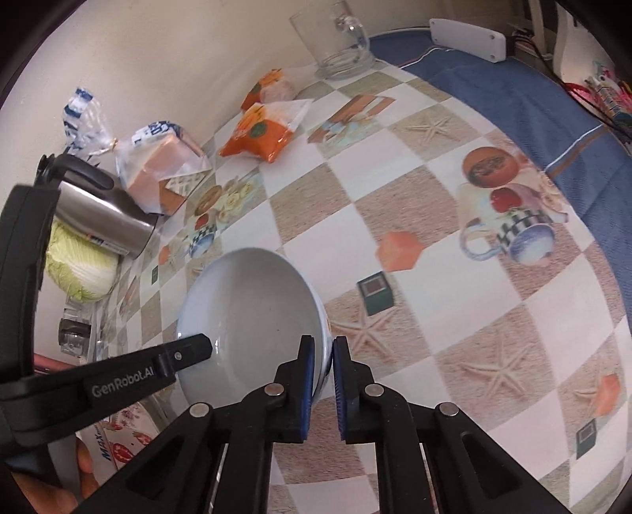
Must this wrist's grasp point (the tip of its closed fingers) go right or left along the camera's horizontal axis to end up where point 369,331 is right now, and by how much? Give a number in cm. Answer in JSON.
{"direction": "right", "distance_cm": 3.0}

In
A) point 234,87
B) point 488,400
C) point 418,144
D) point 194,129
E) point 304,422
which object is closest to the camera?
point 304,422

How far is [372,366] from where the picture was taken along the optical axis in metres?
0.140

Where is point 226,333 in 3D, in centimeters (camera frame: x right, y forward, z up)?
(-6.7, 16.1, -3.9)

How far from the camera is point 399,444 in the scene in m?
0.050

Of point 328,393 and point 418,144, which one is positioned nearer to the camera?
point 328,393

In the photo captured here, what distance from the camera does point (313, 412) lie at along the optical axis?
0.480 feet

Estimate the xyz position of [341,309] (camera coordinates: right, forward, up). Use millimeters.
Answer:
(14, 159, -20)

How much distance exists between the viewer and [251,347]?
15.4cm

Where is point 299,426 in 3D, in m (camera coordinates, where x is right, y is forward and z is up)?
(-0.006, 0.063, -0.045)

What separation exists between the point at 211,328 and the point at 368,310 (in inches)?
4.36

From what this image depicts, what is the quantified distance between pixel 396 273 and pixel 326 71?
0.313 meters

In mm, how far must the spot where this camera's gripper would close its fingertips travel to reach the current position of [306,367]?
40

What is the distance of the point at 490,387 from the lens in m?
0.103

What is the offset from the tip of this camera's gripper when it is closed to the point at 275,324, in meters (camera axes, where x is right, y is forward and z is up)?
(-0.029, 0.021, 0.008)

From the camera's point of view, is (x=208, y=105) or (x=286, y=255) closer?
(x=286, y=255)

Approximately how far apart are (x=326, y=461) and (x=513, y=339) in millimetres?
142

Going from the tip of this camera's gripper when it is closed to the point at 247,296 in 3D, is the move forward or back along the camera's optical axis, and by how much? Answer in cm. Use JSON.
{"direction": "forward", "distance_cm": 2.9}

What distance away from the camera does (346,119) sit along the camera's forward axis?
21.3 cm

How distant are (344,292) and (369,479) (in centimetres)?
13.0

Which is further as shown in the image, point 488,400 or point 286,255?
point 286,255

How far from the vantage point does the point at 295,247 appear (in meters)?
0.191

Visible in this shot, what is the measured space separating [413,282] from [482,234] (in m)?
0.057

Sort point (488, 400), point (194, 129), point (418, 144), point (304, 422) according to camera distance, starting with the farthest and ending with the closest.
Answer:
point (194, 129), point (418, 144), point (488, 400), point (304, 422)

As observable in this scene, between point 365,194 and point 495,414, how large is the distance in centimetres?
17.7

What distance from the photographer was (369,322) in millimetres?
149

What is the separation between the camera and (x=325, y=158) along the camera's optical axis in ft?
0.679
